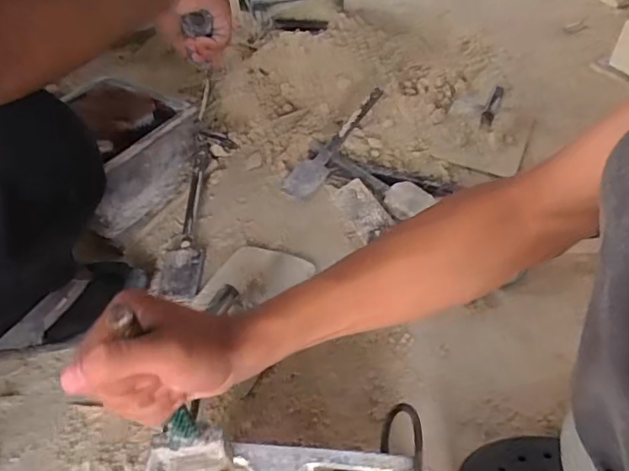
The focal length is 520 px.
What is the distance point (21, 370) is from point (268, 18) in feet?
2.961

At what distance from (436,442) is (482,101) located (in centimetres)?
76.9

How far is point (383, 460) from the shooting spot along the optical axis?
0.463 meters

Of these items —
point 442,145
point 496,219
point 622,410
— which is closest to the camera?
point 622,410

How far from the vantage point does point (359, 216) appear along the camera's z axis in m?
0.841

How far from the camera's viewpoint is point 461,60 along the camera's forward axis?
4.067 feet

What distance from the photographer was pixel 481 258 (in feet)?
1.263

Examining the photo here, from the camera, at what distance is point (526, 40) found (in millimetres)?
1361

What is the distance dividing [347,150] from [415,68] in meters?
0.389

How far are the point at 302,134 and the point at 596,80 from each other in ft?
2.381

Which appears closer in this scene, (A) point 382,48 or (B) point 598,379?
(B) point 598,379

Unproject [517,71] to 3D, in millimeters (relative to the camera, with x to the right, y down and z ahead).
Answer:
(492, -398, 1217)

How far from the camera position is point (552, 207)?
355 millimetres

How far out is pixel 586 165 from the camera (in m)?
0.332

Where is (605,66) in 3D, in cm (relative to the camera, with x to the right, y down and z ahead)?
(70.4, -41.2, 120.5)

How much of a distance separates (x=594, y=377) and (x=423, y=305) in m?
0.120

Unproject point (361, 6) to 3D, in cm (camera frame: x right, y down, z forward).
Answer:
(12.8, -62.2, 136.9)

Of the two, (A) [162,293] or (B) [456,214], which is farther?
(A) [162,293]

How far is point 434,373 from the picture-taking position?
0.658 m

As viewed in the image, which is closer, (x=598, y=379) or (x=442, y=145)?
(x=598, y=379)

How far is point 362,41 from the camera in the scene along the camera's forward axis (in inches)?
47.99

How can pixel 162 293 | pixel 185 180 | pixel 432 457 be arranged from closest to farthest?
pixel 432 457 < pixel 162 293 < pixel 185 180

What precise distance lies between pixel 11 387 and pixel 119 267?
19.3 centimetres
